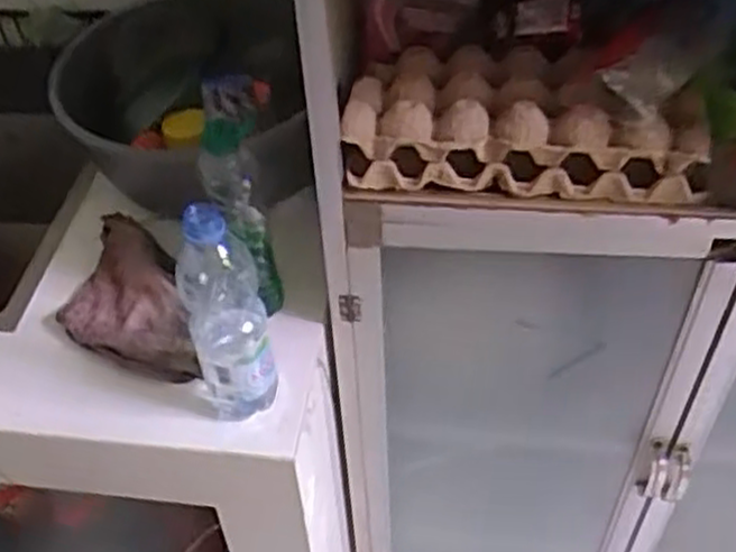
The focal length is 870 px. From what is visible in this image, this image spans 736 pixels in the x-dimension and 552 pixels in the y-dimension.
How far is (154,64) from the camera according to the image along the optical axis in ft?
4.268

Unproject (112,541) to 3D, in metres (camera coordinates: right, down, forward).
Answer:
(-0.442, 0.460, 1.470)

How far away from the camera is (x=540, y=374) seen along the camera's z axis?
94.0 cm

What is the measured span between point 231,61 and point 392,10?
40.9 cm

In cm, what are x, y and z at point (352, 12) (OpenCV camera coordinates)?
(-1.6, -26.9, 89.0)

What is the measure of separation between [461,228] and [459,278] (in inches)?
3.14

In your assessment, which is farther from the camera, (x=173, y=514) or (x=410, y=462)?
(x=173, y=514)

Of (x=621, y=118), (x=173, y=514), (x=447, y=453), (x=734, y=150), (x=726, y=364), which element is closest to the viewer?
(x=621, y=118)

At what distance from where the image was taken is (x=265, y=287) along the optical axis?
867 millimetres

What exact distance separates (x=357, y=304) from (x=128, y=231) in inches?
11.99

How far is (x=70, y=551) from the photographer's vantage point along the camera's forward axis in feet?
4.893

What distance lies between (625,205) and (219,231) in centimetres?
34.1

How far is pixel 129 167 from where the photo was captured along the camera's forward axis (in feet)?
3.167

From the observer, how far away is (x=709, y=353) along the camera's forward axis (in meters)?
0.861

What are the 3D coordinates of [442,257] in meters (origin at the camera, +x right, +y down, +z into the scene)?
(0.069, -0.017, 0.811)

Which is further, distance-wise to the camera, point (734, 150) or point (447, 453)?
point (447, 453)

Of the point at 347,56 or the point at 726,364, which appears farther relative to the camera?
the point at 347,56

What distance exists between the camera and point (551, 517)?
3.759 feet

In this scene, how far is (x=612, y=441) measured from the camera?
3.261 ft

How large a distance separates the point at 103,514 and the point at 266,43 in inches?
33.05

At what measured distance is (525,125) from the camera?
712 millimetres

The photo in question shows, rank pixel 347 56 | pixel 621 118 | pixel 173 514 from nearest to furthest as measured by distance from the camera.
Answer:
pixel 621 118 → pixel 347 56 → pixel 173 514

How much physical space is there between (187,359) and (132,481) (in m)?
0.134
